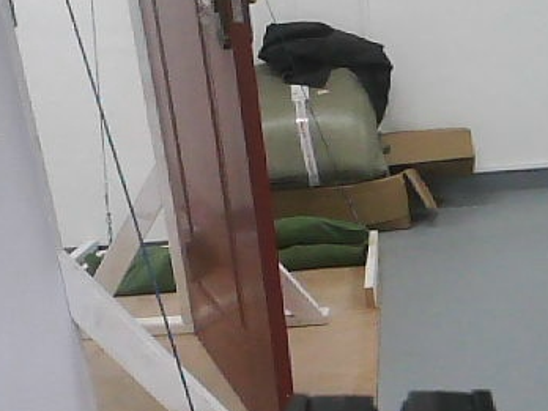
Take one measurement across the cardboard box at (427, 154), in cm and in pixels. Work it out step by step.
Real size ≈ 22.8 cm
Endpoints: (426, 129), (429, 176)
Apparent size = √((429 − 426)² + (176 − 129)²) = 47 px
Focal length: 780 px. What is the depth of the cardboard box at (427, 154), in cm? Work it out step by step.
Depth = focal length × real size ÷ apparent size = 780 × 22.8 ÷ 47 = 378.4 cm
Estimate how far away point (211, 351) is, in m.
2.31
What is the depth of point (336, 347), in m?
2.36
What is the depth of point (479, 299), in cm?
267.5
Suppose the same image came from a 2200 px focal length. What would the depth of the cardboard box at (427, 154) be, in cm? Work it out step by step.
Depth = focal length × real size ÷ apparent size = 2200 × 22.8 ÷ 47 = 1067.2 cm
